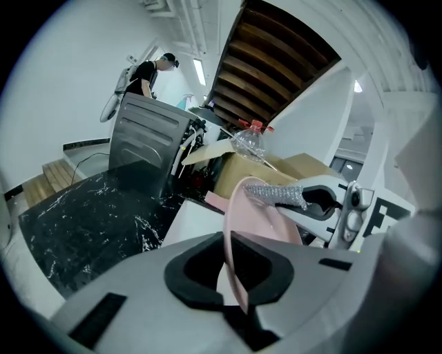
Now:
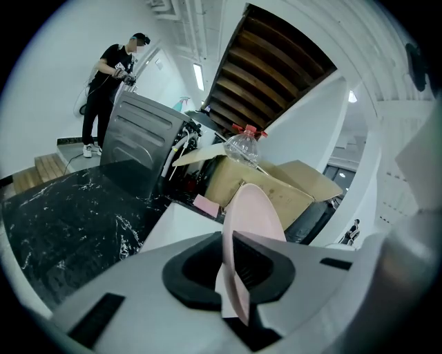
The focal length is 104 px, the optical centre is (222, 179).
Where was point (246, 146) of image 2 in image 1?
[253, 141]
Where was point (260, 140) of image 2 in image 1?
[265, 133]
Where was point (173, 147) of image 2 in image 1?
[180, 146]
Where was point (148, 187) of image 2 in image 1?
[158, 186]
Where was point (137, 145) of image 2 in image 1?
[144, 145]
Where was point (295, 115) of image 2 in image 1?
[300, 106]
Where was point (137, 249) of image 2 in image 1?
[158, 246]
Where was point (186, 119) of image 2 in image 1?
[193, 118]
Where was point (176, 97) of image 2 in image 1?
[179, 95]
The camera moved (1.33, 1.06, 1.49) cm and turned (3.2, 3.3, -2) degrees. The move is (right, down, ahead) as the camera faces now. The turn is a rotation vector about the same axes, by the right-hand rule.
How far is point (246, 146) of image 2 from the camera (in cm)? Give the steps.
In image 1: (253, 141)
Lens distortion: small
With the camera's turn undone = (253, 141) rotated by (-3.2, -3.3, 2) degrees = (247, 149)
Shift in y = 149 - 146 = 3 px, too small to triangulate
Depth ≈ 56.2 cm
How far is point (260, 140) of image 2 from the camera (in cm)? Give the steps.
In image 1: (265, 133)
Lens distortion: small
With the camera's turn undone = (265, 133) rotated by (-3.2, -3.3, 2) degrees = (259, 142)
Shift in y = 142 - 140 = 2 px, too small to triangulate
Depth ≈ 223.5 cm
